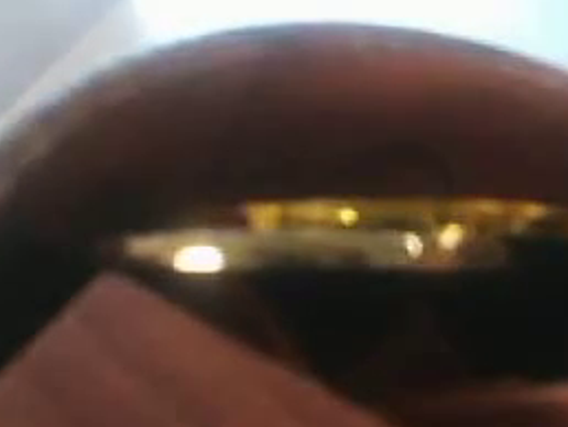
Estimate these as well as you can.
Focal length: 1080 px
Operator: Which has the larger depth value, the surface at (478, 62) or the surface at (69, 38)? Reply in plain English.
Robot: That's the surface at (69, 38).
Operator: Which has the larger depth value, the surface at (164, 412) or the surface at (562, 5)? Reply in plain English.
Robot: That's the surface at (562, 5).
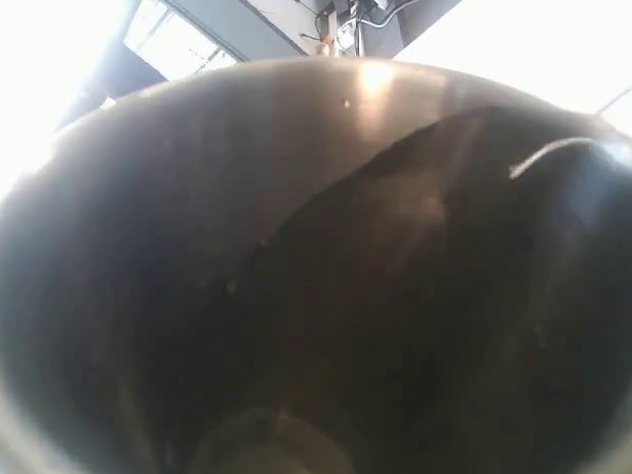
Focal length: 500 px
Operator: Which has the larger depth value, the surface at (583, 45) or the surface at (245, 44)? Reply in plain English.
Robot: That's the surface at (245, 44).
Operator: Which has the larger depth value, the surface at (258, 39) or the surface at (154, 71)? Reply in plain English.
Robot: That's the surface at (258, 39).
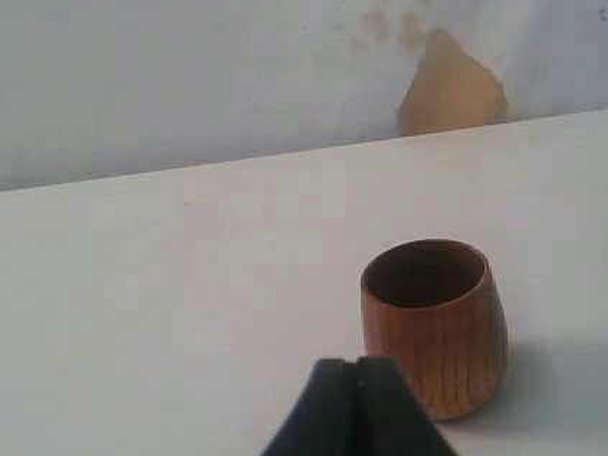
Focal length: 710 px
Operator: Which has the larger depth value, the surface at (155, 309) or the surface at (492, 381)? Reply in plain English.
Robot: That's the surface at (155, 309).
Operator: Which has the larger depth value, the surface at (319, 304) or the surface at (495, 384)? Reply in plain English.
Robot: That's the surface at (319, 304).
